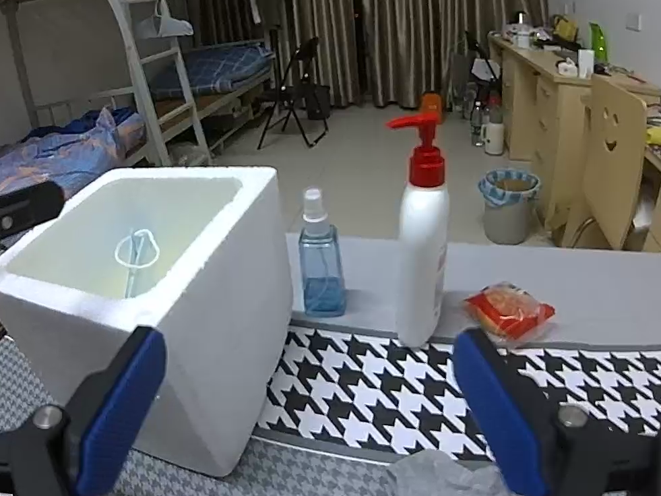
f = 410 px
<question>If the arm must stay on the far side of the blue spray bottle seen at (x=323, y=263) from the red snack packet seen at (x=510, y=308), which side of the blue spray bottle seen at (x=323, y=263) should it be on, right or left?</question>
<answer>Left.</answer>
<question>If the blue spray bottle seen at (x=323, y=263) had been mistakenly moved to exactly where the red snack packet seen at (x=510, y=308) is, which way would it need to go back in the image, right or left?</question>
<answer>Left.</answer>
